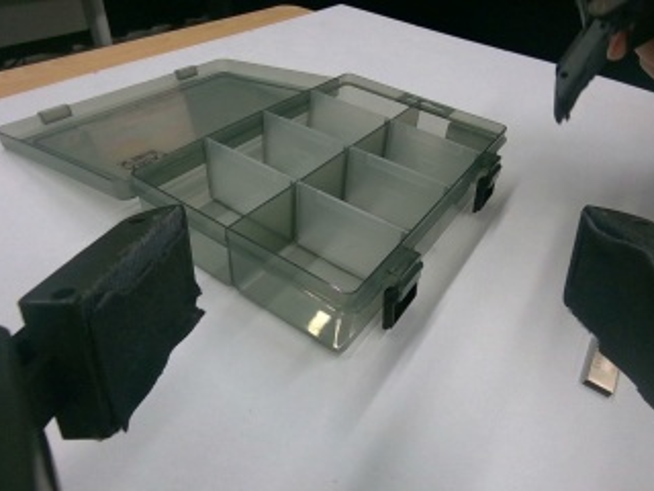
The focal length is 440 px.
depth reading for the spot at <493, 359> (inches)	7.8
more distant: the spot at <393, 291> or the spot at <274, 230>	spot at <274, 230>
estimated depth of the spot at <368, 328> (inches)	8.2
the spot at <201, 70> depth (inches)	16.6
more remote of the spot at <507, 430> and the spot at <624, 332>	spot at <507, 430>
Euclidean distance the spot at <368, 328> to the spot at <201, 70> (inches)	12.9
